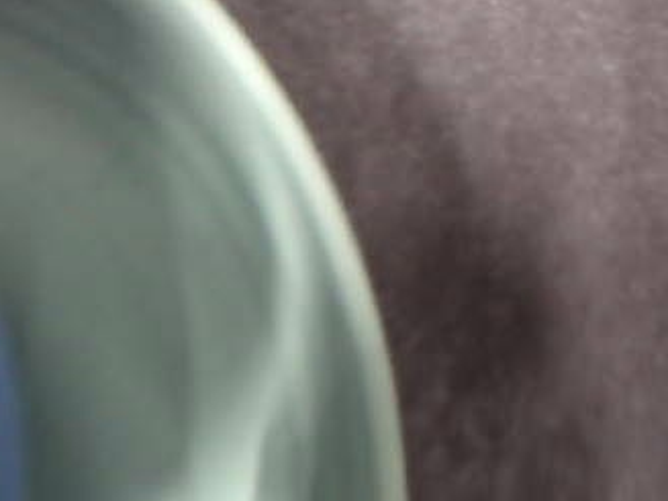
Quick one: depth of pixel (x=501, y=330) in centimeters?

The z-distance from the camera to pixel (x=501, y=330) is 13.4 centimeters.

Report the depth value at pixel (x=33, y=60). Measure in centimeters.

The distance from the camera to pixel (x=33, y=60) is 15.3 centimeters.

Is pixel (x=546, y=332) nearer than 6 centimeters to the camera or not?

No.

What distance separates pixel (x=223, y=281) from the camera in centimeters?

The camera is separated from pixel (x=223, y=281) by 14.2 centimeters.

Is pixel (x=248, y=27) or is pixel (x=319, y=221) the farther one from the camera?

Measured from the camera, the farther of pixel (x=248, y=27) and pixel (x=319, y=221) is pixel (x=248, y=27).

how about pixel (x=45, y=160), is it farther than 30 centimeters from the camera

No.

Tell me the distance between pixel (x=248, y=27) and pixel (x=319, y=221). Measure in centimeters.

distance from pixel (x=248, y=27) to pixel (x=319, y=221) is roughly 4.1 centimeters

